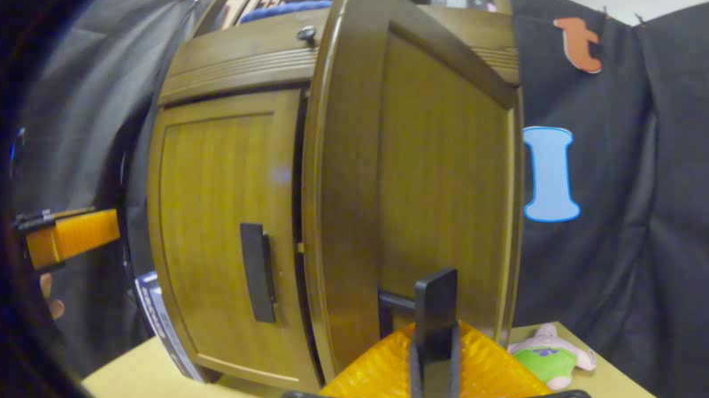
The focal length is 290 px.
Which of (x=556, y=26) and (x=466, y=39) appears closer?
(x=466, y=39)

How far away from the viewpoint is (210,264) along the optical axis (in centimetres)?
37.8

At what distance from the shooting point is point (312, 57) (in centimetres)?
33.5

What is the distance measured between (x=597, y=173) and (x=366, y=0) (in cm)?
83.0

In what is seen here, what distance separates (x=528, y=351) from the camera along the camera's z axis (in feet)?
1.432

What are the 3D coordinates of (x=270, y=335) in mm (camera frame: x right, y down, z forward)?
(-143, 227, 376)

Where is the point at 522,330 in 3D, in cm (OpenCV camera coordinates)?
(45.4, 43.6, 62.3)

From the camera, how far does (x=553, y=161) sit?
624 millimetres

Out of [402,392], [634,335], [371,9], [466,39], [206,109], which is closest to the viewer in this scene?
[402,392]

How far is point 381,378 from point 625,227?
3.165 ft

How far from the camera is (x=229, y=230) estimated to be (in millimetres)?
369

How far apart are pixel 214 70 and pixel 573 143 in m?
0.875

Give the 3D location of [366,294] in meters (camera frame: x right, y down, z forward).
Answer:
(0.005, 0.062, 0.157)

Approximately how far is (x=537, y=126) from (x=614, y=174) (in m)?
0.317

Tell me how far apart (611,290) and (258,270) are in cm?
101.2

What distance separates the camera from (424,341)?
0.112 metres

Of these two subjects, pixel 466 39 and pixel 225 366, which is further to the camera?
pixel 225 366

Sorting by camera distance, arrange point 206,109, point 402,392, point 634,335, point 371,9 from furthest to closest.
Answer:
1. point 634,335
2. point 206,109
3. point 371,9
4. point 402,392

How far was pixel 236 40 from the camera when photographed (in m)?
0.356

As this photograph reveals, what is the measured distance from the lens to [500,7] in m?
0.318

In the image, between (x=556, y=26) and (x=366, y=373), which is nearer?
(x=366, y=373)

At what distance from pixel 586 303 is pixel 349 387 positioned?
37.35 inches

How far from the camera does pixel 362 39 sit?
150 millimetres
